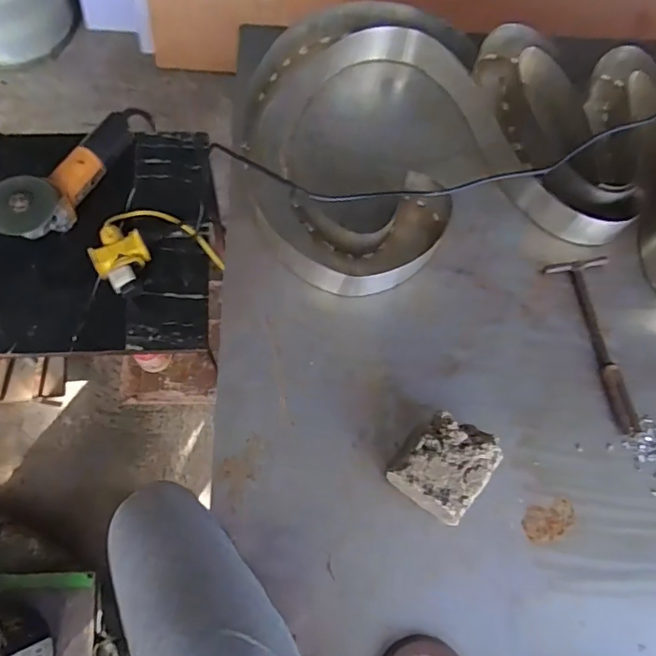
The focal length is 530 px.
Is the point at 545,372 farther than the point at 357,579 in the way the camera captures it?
Yes

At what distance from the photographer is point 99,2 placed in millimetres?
1713

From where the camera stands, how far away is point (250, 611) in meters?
0.451

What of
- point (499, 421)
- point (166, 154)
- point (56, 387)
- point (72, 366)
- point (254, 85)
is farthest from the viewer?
point (72, 366)

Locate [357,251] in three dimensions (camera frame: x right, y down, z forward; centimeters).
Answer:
(3.6, -9.3, 68.1)

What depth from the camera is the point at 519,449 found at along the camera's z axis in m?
0.625

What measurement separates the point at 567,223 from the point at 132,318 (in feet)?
2.092

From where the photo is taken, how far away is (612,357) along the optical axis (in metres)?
0.674

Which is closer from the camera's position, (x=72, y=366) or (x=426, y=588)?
(x=426, y=588)

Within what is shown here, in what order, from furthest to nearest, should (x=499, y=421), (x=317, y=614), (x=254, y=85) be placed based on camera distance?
(x=254, y=85)
(x=499, y=421)
(x=317, y=614)

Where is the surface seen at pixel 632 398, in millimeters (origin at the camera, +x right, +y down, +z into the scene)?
(362, 87, 656)

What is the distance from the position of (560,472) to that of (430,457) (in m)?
0.181

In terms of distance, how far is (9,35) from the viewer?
1.597 m

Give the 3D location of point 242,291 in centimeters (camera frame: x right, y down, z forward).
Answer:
(-10.7, -4.4, 65.0)

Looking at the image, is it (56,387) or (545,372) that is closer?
(545,372)

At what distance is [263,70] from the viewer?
771mm

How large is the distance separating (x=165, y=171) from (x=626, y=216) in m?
0.705

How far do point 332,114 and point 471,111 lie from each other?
0.202 metres

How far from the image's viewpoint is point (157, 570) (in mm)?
457

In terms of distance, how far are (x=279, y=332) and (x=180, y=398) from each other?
2.313ft

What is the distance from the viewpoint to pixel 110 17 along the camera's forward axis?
68.24 inches

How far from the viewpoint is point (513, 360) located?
0.663 metres

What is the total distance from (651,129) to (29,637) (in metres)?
1.340
